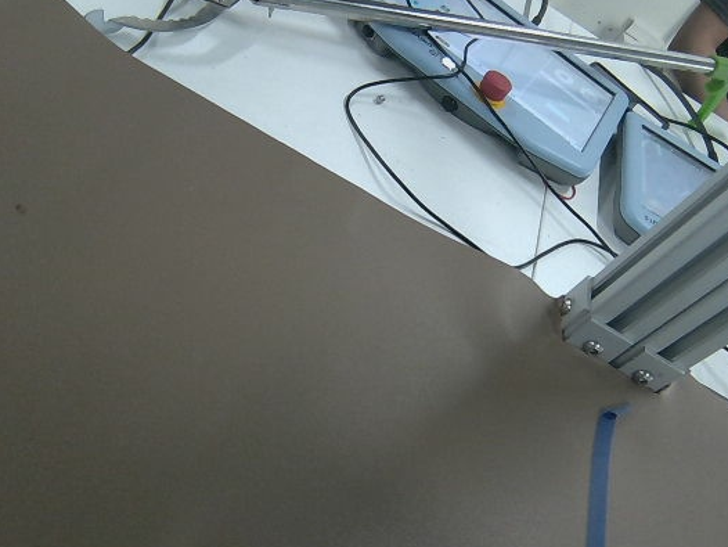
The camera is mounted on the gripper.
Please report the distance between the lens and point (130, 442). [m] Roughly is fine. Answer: Around 0.22 m.
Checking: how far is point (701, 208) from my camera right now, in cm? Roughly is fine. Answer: I'd say 28 cm.
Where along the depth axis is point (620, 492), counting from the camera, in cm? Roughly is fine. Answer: Point (620, 492) sits about 30 cm away.
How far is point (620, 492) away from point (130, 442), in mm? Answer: Estimated: 220 mm.
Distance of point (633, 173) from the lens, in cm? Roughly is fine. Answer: It's about 68 cm away.
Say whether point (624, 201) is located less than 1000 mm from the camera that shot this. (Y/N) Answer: Y
